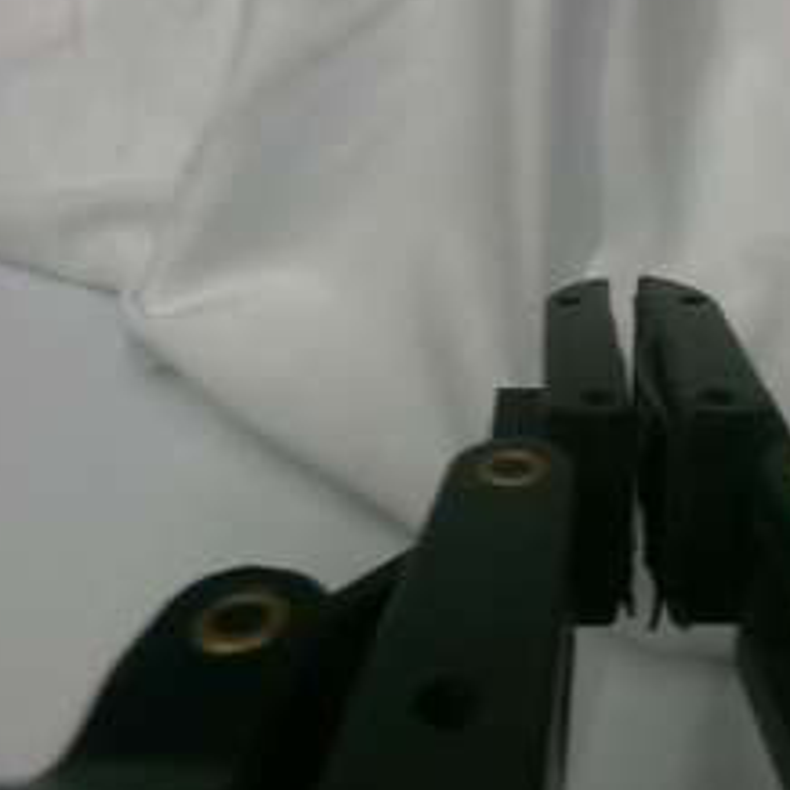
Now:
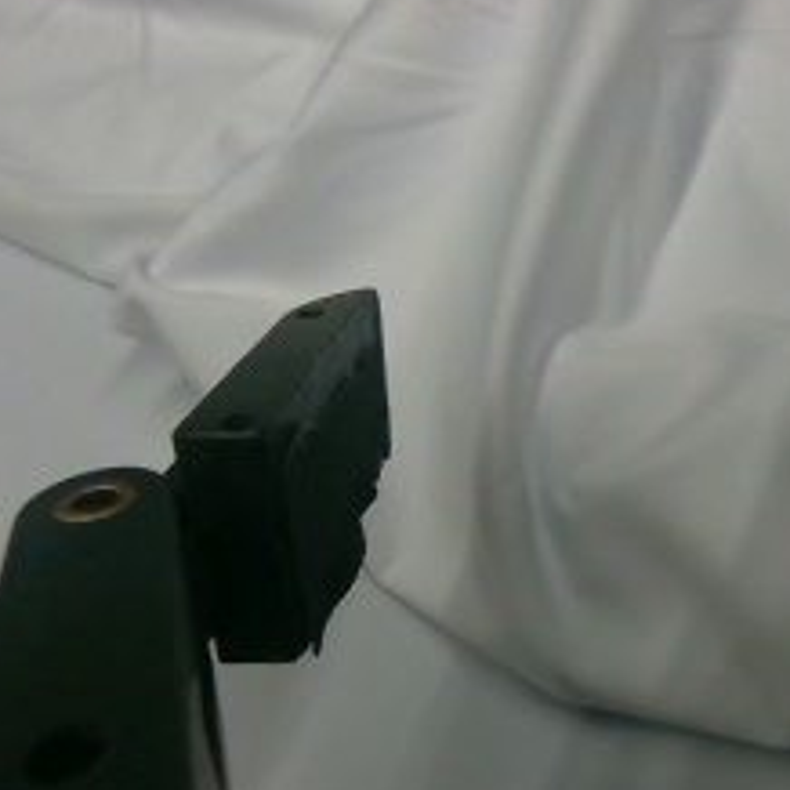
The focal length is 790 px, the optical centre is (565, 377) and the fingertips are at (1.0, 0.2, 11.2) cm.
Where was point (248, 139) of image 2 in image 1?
[208, 98]
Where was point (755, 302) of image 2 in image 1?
[789, 225]
